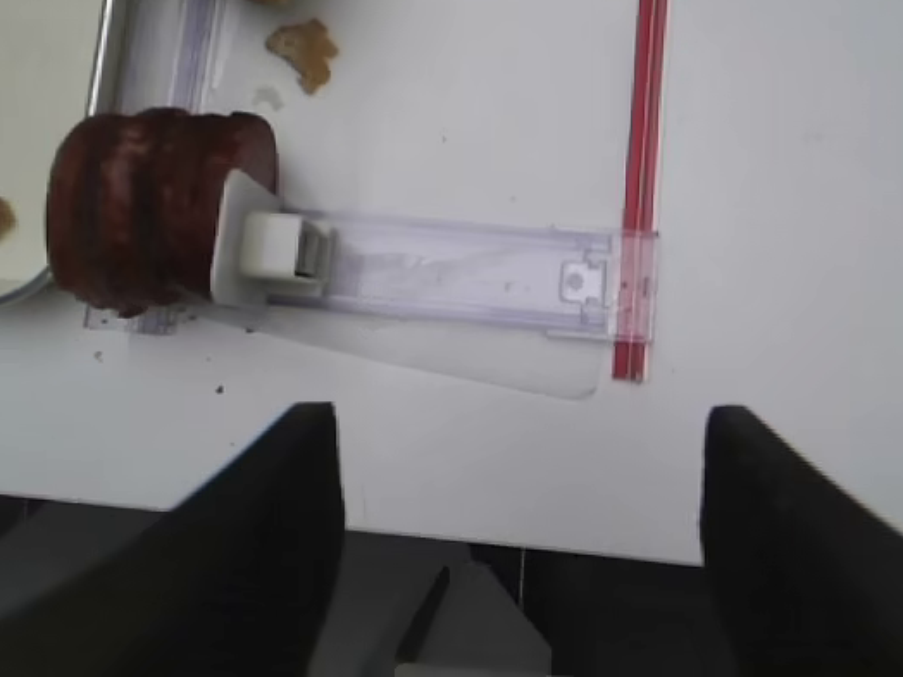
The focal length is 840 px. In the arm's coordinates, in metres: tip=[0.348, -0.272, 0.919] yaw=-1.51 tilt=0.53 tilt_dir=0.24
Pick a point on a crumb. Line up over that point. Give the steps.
Crumb: pixel (305, 47)
Where the gripper would land: (568, 405)
Error right in the picture: about -0.094 m
Error up in the picture: about 0.126 m
Picture right, in the arm's axes = (cos(yaw), sin(yaw)) = (cos(-1.51), sin(-1.51)) = (0.061, -0.998)
Picture up, in the arm's axes = (-sin(yaw), cos(yaw)) = (0.998, 0.061)
Move = error right * picture right + error up * picture up = -0.094 * (0.061, -0.998) + 0.126 * (0.998, 0.061) = (0.120, 0.101) m
Goal = tip + move = (0.348, -0.272) + (0.120, 0.101) = (0.468, -0.171) m
Distance to move = sqrt(0.120^2 + 0.101^2) = 0.157 m
Lined up already (within 0.02 m)? 0.157 >= 0.02, so no
